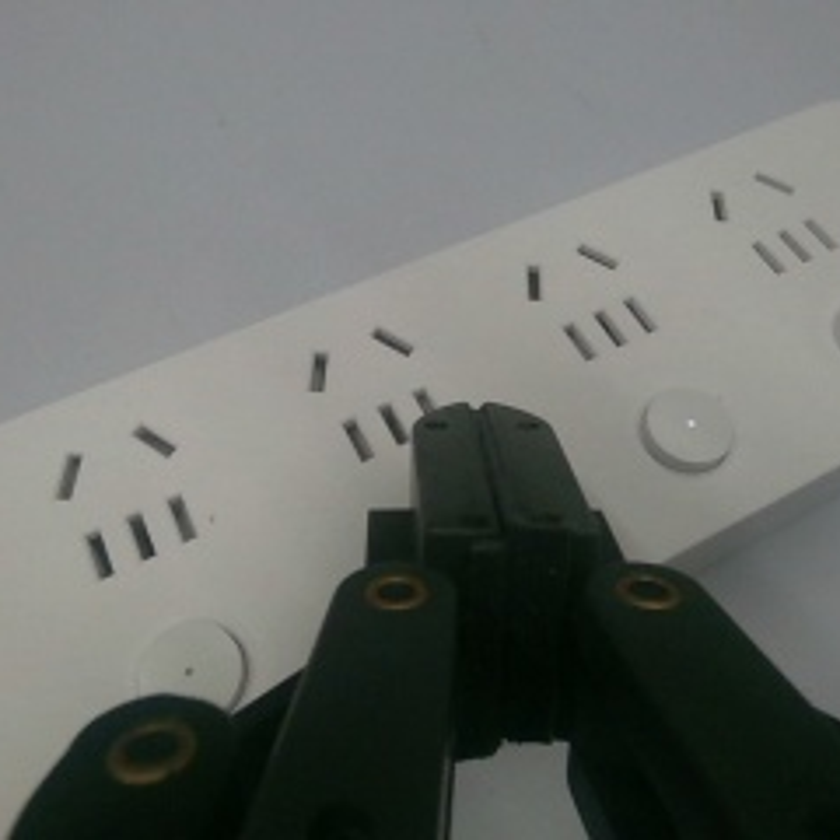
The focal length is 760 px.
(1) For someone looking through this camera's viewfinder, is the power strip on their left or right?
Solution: Right
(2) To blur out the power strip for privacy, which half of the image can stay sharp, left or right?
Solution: Left
